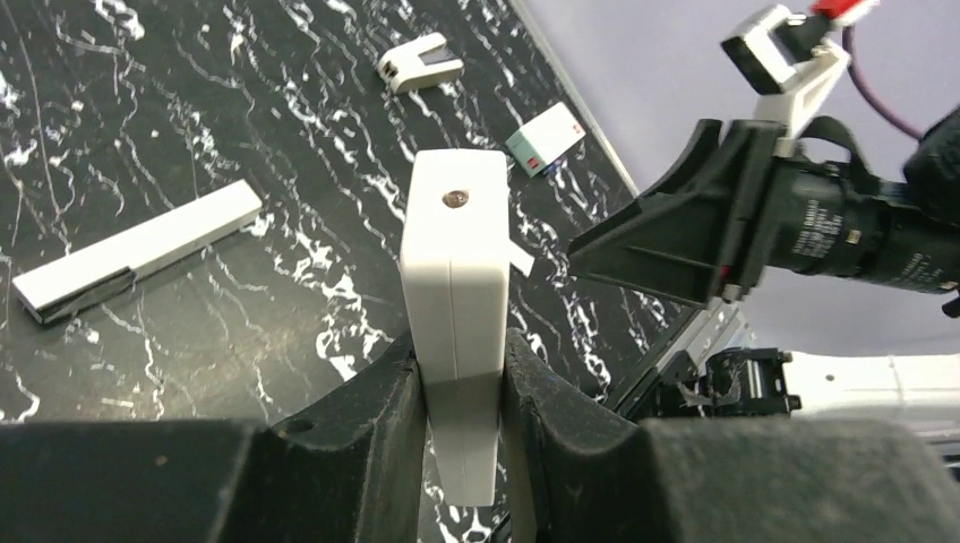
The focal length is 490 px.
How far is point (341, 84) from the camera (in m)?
0.496
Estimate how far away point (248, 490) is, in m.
0.036
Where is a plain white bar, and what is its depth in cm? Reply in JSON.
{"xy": [71, 283], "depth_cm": 28.4}
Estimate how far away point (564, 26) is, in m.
0.783
